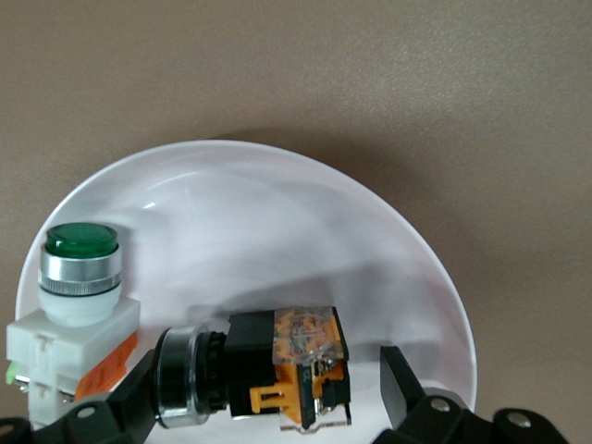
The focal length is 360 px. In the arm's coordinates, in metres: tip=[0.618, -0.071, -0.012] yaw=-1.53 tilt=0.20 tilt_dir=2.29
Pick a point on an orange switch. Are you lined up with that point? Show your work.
Orange switch: at (269, 364)
Where the gripper would land: (274, 353)
Error right in the picture ≈ 0.007 m
Error up in the picture ≈ 0.022 m, ignoring height (the point only appears below the landing spot because of the viewpoint)
Picture right, in the arm's axes = (cos(yaw), sin(yaw)) = (cos(-1.53), sin(-1.53)) = (0.041, -0.999)
Picture up, in the arm's axes = (-sin(yaw), cos(yaw)) = (0.999, 0.041)
Move = error right × picture right + error up × picture up = 0.007 × (0.041, -0.999) + 0.022 × (0.999, 0.041) = (0.022, -0.006) m
New position = tip + move = (0.618, -0.071) + (0.022, -0.006) = (0.640, -0.077) m
Distance to move = √(0.022² + (-0.006)²) = 0.023 m
Lined up (within 0.02 m)? 0.023 ≥ 0.02, so no
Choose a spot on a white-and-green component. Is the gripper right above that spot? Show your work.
White-and-green component: at (79, 305)
Where the gripper would land: (274, 353)
Error right in the picture ≈ -0.066 m
Error up in the picture ≈ 0.038 m
Picture right, in the arm's axes = (cos(yaw), sin(yaw)) = (cos(-1.53), sin(-1.53)) = (0.041, -0.999)
Picture up, in the arm's axes = (-sin(yaw), cos(yaw)) = (0.999, 0.041)
Move = error right × picture right + error up × picture up = -0.066 × (0.041, -0.999) + 0.038 × (0.999, 0.041) = (0.035, 0.067) m
New position = tip + move = (0.618, -0.071) + (0.035, 0.067) = (0.653, -0.004) m
Distance to move = √(0.035² + 0.067²) = 0.076 m
Lined up (within 0.02 m)? 0.076 ≥ 0.02, so no
